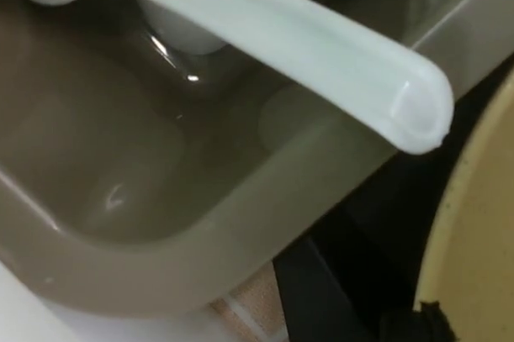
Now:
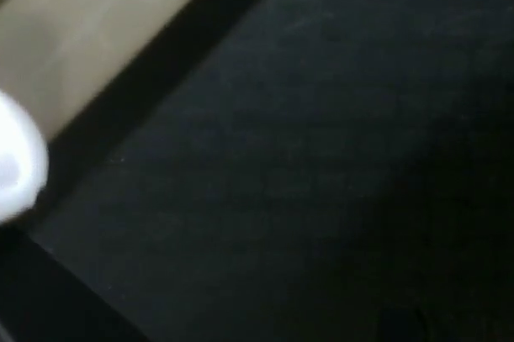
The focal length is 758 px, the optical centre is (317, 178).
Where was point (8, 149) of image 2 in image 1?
[437, 105]
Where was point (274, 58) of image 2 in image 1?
out of view
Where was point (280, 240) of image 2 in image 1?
out of view
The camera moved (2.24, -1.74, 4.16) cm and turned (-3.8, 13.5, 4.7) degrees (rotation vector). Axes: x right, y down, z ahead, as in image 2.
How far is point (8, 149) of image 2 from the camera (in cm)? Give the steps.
Same point in image 1: (437, 105)
Lens distortion: small
Corrected for the turn = (437, 105) rotated by (3.8, -13.5, -4.7) degrees = (249, 52)
Disparity in x = 249 - 8 = 241 px
Pixels from centre = 249 - 317 = -68 px
Depth = (focal length × move right - pixels from centre × move ahead) / disparity = (758 × 2.24 - (-68) × 4.16) / 241 = (1697.92 - (-282.88)) / 241 = 1980.8 / 241 = 8.2 cm
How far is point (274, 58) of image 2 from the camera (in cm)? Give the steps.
Same point in image 1: out of view, so can't triangulate
Estimated depth ≈ 18.4 cm
